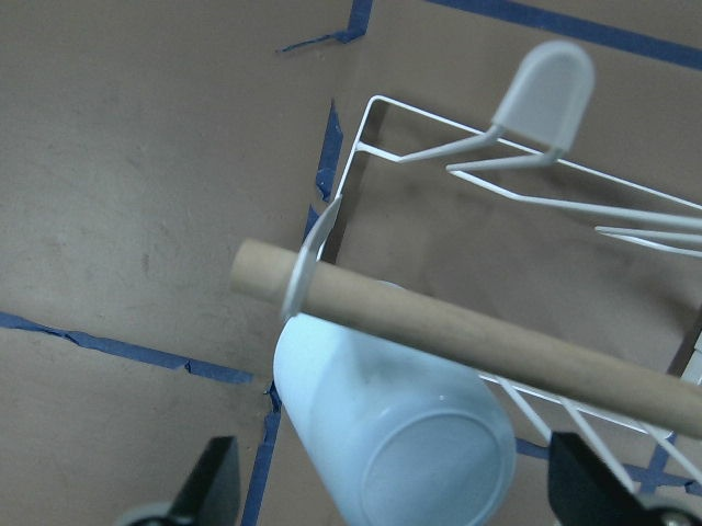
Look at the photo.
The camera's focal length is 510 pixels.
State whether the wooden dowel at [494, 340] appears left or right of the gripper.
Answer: Going by the photo, right.
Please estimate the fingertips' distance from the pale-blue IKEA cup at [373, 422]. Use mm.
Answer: roughly 21 millimeters
